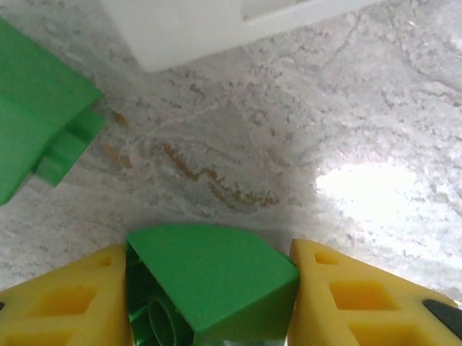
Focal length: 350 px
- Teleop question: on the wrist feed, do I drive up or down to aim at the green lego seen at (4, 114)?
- Up.
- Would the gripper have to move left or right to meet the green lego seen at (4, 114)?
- Left.
